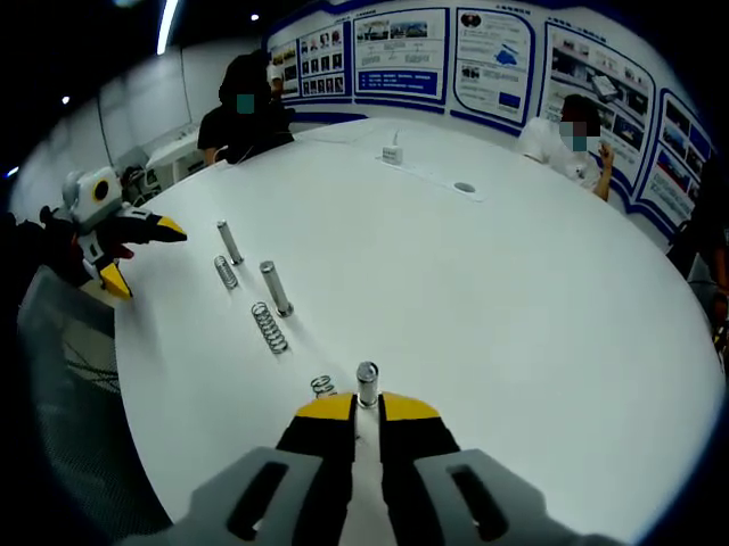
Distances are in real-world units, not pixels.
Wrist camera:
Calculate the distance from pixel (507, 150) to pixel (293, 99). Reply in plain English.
The distance from pixel (507, 150) to pixel (293, 99) is 376.2 centimeters.

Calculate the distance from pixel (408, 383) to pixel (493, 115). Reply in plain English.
The distance from pixel (408, 383) to pixel (493, 115) is 218.2 centimeters.

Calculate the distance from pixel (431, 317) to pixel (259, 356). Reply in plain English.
The distance from pixel (431, 317) to pixel (259, 356) is 15.2 centimeters.

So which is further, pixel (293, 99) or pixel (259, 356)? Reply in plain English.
Checking pixel (293, 99) against pixel (259, 356), the farther from the camera turns out to be pixel (293, 99).

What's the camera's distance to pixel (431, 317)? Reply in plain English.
The distance from the camera to pixel (431, 317) is 20.6 centimeters.

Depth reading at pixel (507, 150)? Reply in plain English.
The distance from the camera to pixel (507, 150) comes out to 69.1 centimeters.

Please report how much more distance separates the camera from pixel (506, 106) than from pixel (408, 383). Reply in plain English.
Depth-wise, pixel (506, 106) exceeds pixel (408, 383) by 113.4 centimeters.

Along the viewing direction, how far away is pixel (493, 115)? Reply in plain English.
The depth of pixel (493, 115) is 143.8 centimeters.

